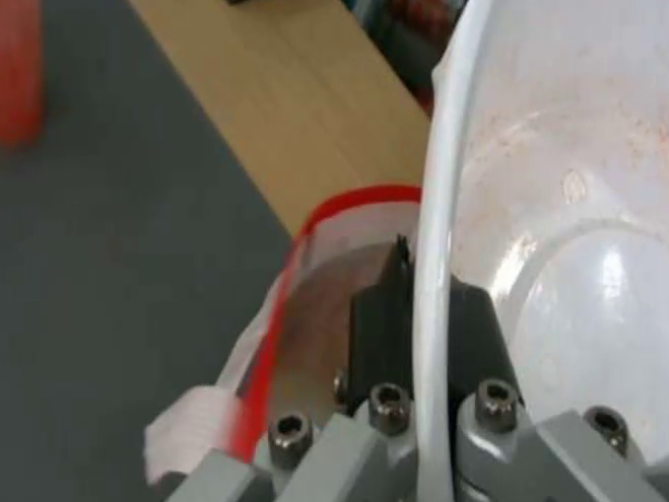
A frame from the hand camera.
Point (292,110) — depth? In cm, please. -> 57.5
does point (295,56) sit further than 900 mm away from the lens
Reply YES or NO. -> NO.
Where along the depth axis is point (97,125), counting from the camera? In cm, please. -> 46.7
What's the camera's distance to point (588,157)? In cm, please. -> 17.7
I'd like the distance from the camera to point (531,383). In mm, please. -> 166
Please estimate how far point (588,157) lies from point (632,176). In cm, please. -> 1.9
